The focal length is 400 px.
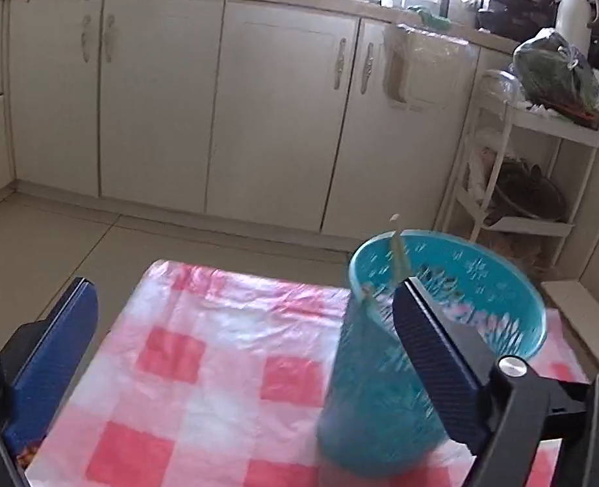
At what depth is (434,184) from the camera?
46.58 inches

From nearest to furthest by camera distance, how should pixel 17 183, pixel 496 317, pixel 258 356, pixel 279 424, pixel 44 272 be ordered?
pixel 496 317
pixel 279 424
pixel 258 356
pixel 44 272
pixel 17 183

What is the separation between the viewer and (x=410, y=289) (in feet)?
0.37

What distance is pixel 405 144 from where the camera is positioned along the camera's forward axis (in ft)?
3.65

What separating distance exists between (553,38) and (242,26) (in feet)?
2.74

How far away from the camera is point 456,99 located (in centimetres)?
104.0

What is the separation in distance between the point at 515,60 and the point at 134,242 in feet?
4.00

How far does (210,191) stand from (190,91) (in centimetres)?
31.6

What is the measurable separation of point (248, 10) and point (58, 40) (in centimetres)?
60.0

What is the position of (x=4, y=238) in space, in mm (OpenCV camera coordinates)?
(-914, 24, 1012)

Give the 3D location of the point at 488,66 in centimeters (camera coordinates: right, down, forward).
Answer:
(57.1, -47.9, 99.0)

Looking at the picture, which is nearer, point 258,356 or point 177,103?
point 258,356

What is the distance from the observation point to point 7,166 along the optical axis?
1118mm

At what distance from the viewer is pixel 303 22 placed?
94.2 cm

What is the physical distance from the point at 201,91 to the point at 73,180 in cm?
55.8

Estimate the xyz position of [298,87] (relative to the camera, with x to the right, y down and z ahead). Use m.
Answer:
(0.004, -0.422, 1.034)

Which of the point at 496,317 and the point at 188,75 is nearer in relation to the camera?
the point at 496,317

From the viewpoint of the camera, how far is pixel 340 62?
997 mm

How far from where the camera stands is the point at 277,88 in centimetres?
103.6

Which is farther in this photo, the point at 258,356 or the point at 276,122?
the point at 276,122

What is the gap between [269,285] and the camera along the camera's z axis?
1.472 feet

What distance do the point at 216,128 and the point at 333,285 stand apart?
22.67 inches

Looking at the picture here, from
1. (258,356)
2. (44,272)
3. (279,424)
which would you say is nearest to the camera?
(279,424)
